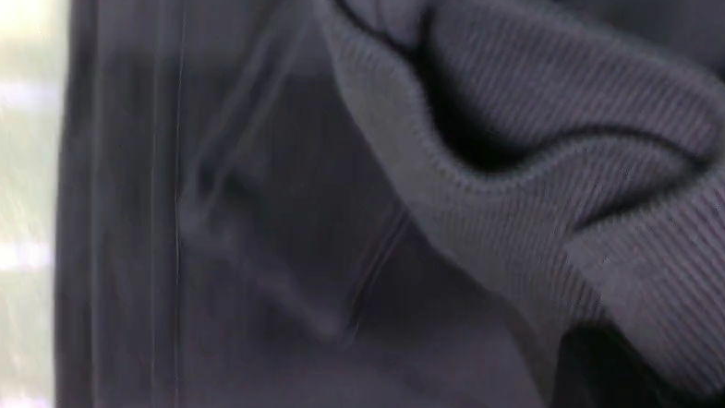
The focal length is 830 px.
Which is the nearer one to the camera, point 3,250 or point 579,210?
point 579,210

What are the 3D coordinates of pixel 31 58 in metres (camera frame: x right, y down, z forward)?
(-0.075, -0.033, 0.185)

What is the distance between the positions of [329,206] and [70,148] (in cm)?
6.4

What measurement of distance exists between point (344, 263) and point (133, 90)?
0.227 feet

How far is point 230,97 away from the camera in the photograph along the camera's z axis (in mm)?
196

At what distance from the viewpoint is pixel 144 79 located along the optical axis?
18.8cm

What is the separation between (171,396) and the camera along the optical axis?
0.676 ft

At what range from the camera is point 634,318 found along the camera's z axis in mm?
102

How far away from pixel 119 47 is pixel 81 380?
0.081 metres

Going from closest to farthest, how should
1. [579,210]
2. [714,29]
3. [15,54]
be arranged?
[579,210]
[15,54]
[714,29]

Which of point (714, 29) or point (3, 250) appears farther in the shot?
point (714, 29)

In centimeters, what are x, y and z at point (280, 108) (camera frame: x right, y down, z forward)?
(-2.0, -2.3, 20.1)

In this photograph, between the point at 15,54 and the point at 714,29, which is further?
the point at 714,29

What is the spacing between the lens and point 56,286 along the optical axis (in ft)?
0.643

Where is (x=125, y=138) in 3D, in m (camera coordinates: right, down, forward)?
(-0.054, -0.015, 0.188)

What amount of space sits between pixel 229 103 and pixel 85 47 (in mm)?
35

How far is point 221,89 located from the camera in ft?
0.639

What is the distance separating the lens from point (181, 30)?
18.9cm

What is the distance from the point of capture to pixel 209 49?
0.192m

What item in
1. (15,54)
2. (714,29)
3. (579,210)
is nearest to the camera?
(579,210)

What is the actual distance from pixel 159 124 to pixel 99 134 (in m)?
0.014

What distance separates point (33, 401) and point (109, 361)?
0.021 metres

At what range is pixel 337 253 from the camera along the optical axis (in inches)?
8.41
